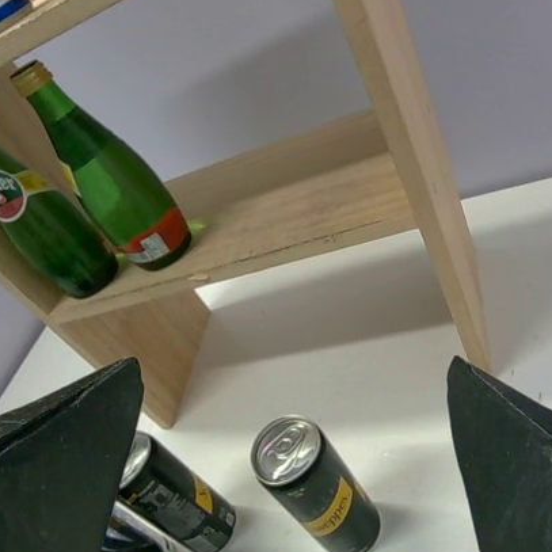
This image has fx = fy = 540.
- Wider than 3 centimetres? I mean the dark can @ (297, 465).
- yes
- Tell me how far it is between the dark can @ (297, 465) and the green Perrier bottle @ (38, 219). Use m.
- 0.306 metres
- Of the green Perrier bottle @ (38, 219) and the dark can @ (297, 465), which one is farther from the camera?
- It's the green Perrier bottle.
